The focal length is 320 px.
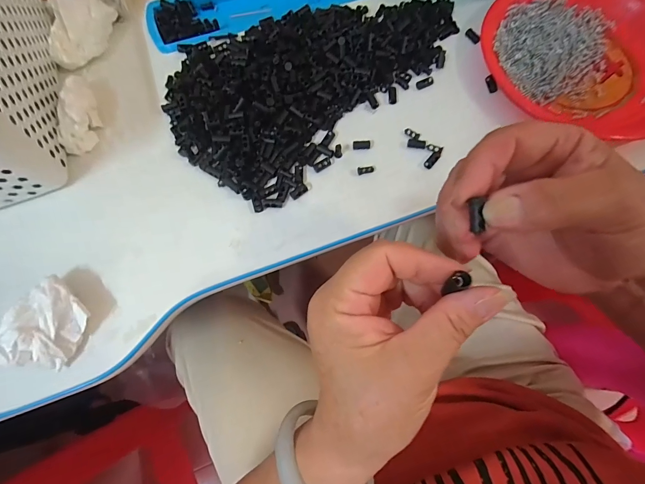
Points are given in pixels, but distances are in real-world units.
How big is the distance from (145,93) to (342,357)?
0.38m

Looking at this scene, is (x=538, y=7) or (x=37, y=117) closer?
(x=37, y=117)

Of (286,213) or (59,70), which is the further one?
(59,70)

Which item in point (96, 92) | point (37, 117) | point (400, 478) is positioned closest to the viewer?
point (400, 478)

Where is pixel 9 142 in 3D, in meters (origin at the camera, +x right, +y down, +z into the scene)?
(-0.261, -0.083, 0.264)

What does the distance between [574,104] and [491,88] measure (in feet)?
0.30

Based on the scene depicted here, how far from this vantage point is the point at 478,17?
0.39 meters

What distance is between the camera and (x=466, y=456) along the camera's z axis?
238 mm

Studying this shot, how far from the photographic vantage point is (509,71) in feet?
1.13

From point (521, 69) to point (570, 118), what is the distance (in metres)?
0.07

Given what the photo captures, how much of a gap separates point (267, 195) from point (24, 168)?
216 millimetres

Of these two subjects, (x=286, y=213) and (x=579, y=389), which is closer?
(x=286, y=213)

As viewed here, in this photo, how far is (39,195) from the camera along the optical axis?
1.034 feet

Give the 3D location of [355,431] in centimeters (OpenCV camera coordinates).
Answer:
(1.5, 8.4, 14.2)

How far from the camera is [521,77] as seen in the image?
0.34 metres

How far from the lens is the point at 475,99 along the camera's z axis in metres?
0.35

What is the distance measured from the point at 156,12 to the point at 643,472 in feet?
2.10

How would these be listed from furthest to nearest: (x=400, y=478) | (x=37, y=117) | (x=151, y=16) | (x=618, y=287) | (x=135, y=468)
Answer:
(x=135, y=468)
(x=151, y=16)
(x=37, y=117)
(x=400, y=478)
(x=618, y=287)

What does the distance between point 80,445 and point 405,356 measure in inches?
23.86

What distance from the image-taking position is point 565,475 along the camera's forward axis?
216 mm

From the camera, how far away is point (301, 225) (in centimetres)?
31.1

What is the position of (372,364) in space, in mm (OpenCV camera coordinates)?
(22, 54, 141)

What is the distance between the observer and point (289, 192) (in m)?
0.32
